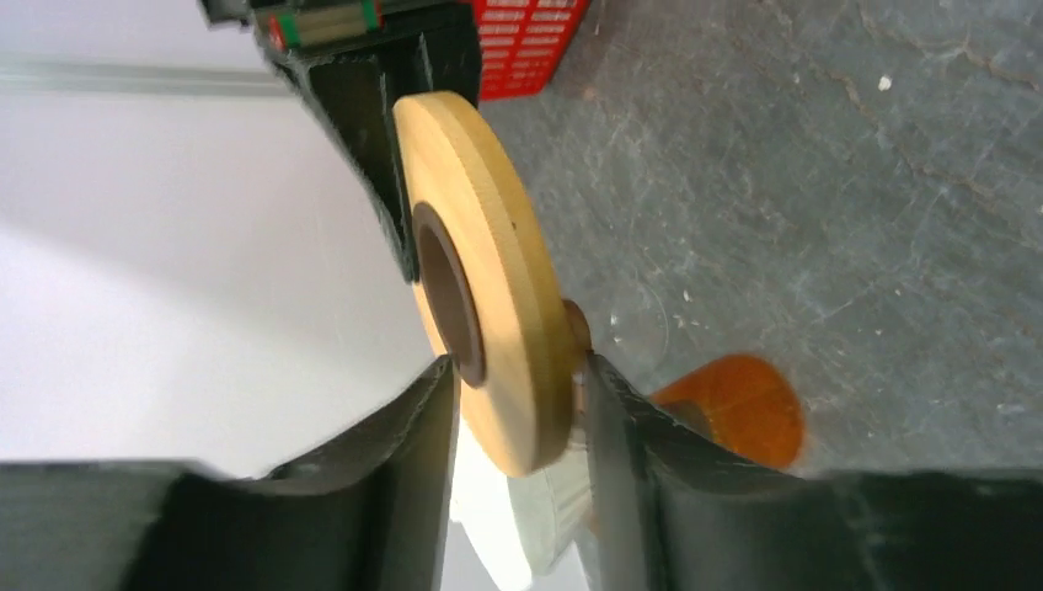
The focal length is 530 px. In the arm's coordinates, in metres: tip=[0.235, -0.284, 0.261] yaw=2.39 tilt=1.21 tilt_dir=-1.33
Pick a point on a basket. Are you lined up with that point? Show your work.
Basket: at (527, 27)
Going straight down, the gripper lands at: (523, 363)
Error right in the picture ~ -0.382 m
Error up in the picture ~ 0.138 m
Picture right, in the arm's axes = (cos(yaw), sin(yaw)) = (cos(2.39), sin(2.39)) = (-0.731, 0.683)
Picture up, in the arm's axes = (-sin(yaw), cos(yaw)) = (-0.683, -0.731)
Move = error right * picture right + error up * picture up = -0.382 * (-0.731, 0.683) + 0.138 * (-0.683, -0.731) = (0.185, -0.362) m
Goal = tip + move = (0.235, -0.284) + (0.185, -0.362) = (0.420, -0.646) m
Distance to move = sqrt(0.185**2 + (-0.362)**2) = 0.407 m
Lined up (within 0.02 m)? 0.407 >= 0.02, so no
